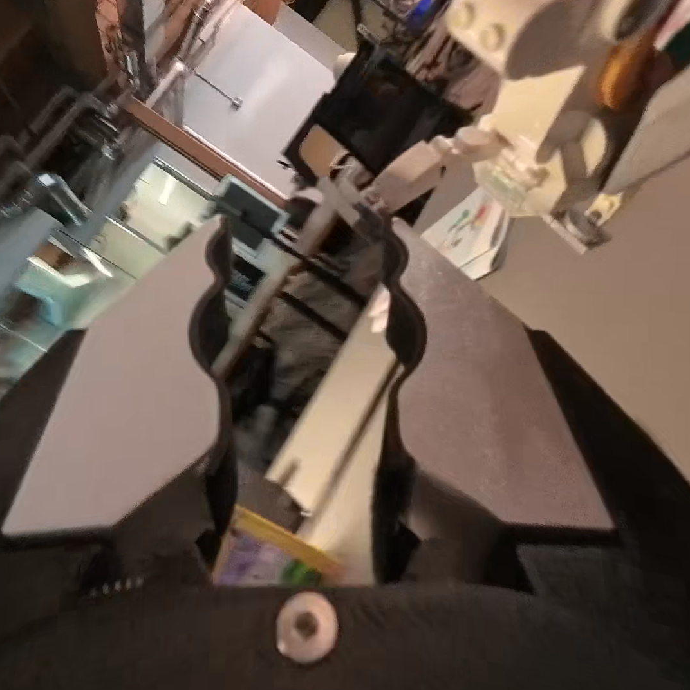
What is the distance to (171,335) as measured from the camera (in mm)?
91

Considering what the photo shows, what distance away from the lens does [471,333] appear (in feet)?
0.313

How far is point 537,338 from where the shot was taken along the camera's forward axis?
0.096 m

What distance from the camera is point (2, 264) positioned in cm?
436.4

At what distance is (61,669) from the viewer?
50 millimetres

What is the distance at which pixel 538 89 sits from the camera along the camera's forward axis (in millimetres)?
117

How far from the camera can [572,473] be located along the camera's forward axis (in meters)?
0.075
